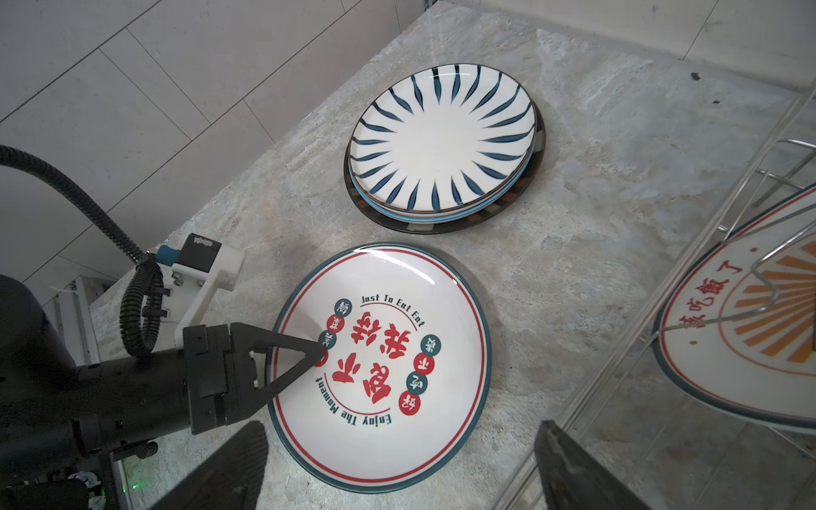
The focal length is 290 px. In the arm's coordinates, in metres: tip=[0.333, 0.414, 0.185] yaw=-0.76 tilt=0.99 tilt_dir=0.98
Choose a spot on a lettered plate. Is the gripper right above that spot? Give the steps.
Lettered plate: at (378, 415)
Spot straight below the gripper: (438, 440)
Offset right in the picture ~ -0.051 m
Offset up in the picture ~ 0.019 m
Picture right, in the arm's axes = (cos(yaw), sin(yaw)) = (cos(-0.76), sin(-0.76)) = (0.725, -0.689)
Picture up, in the arm's axes = (-sin(yaw), cos(yaw)) = (0.689, 0.725)
Move = offset right * picture right + offset up * picture up = -0.051 * (0.725, -0.689) + 0.019 * (0.689, 0.725) = (-0.024, 0.049) m
Target = tip + move = (0.333, 0.414) + (-0.024, 0.049) = (0.309, 0.463) m
Length of the move = sqrt((-0.024)**2 + 0.049**2) = 0.055 m
Lined up (within 0.02 m)? 0.055 >= 0.02, so no
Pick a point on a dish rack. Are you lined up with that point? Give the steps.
Dish rack: at (692, 457)
Spot straight below the gripper: (438, 440)
Offset right in the picture ~ 0.170 m
Offset up in the picture ~ -0.012 m
Picture right, in the arm's axes = (cos(yaw), sin(yaw)) = (cos(-0.76), sin(-0.76)) = (0.725, -0.689)
Picture up, in the arm's axes = (-sin(yaw), cos(yaw)) = (0.689, 0.725)
Move = offset right * picture right + offset up * picture up = 0.170 * (0.725, -0.689) + (-0.012) * (0.689, 0.725) = (0.115, -0.126) m
Target = tip + move = (0.333, 0.414) + (0.115, -0.126) = (0.448, 0.288) m
Length of the move = sqrt(0.115**2 + (-0.126)**2) = 0.171 m
Lined up (within 0.02 m)? 0.171 >= 0.02, so no
